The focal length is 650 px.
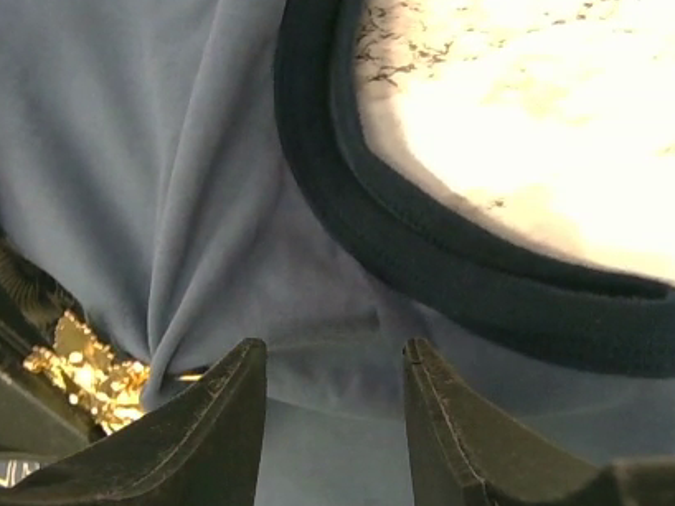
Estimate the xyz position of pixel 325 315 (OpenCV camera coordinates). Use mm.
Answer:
(-3, 18, 188)

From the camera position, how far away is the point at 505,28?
161mm

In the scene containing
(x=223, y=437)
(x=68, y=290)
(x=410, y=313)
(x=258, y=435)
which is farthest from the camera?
(x=68, y=290)

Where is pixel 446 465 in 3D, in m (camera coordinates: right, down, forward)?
(0.013, 0.026, 0.077)

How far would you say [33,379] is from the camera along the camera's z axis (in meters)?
0.183

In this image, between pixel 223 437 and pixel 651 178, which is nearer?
pixel 223 437

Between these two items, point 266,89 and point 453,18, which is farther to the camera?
point 266,89

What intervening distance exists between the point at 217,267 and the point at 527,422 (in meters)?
0.097

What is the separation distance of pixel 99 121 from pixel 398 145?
11.1cm

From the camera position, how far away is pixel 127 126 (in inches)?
8.77

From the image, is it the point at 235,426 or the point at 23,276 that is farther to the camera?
the point at 23,276

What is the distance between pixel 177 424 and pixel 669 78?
0.129 m

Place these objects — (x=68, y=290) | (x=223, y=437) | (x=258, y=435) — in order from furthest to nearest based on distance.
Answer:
(x=68, y=290)
(x=258, y=435)
(x=223, y=437)

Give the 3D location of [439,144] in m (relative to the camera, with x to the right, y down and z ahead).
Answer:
(0.027, -0.029, 0.173)

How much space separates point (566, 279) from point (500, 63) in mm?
57

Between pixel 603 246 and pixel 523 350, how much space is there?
3.3 cm

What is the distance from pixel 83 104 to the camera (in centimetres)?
22.9

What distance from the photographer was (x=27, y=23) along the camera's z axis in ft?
0.777

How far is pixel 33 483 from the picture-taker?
2.86 inches

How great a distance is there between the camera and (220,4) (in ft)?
0.598

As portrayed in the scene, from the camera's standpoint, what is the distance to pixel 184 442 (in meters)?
0.087

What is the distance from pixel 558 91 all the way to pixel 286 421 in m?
0.126

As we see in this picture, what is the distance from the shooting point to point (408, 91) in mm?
175
